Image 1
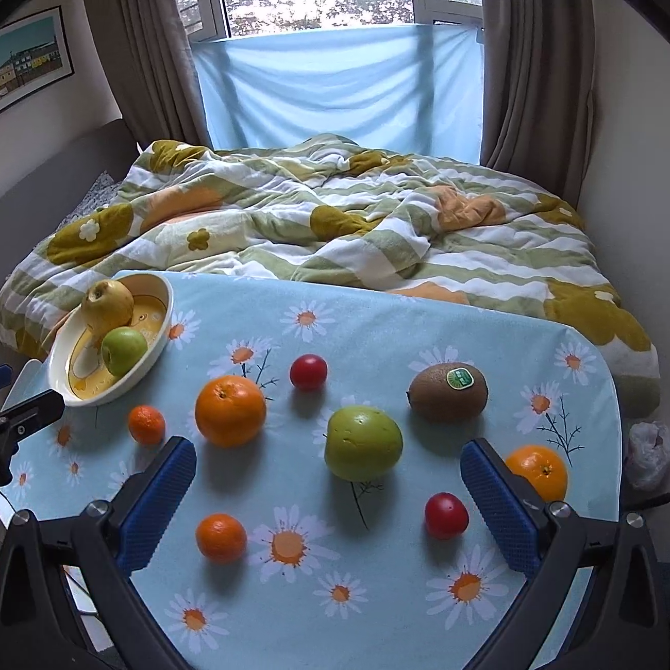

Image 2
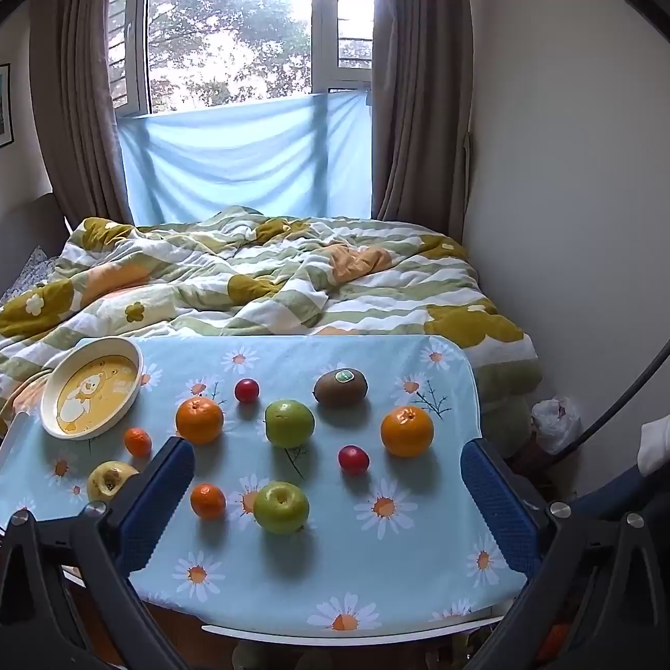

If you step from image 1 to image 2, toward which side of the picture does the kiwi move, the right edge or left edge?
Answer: left edge
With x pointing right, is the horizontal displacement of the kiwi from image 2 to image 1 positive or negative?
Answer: positive
